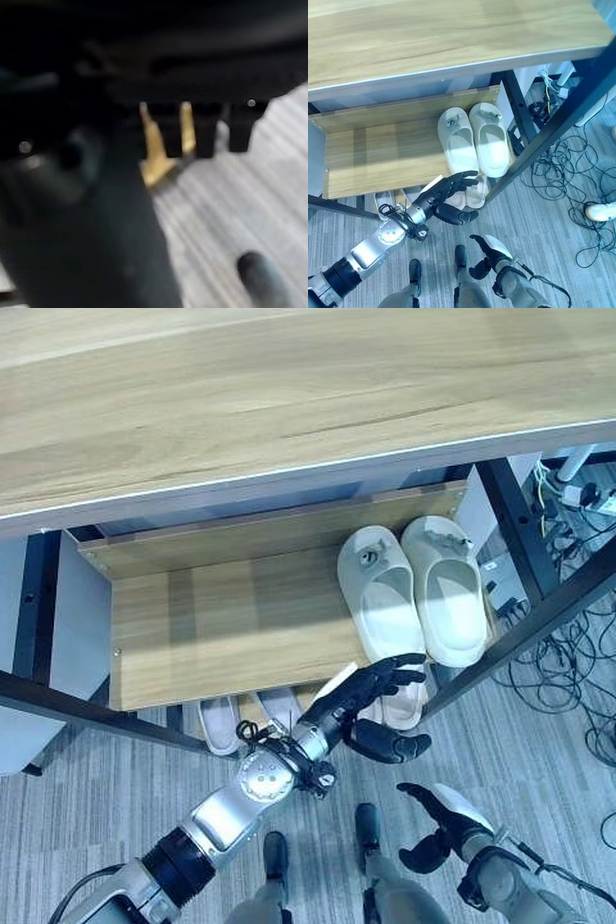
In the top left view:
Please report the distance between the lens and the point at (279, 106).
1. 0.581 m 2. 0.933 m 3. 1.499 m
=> 1
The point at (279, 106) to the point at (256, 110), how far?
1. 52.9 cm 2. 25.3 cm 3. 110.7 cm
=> 1
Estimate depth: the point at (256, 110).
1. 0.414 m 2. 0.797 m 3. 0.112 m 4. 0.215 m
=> 3
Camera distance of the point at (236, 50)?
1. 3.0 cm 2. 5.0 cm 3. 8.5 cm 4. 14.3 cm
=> 2
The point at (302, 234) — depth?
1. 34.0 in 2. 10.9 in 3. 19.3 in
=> 3
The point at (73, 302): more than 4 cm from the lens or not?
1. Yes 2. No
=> 1
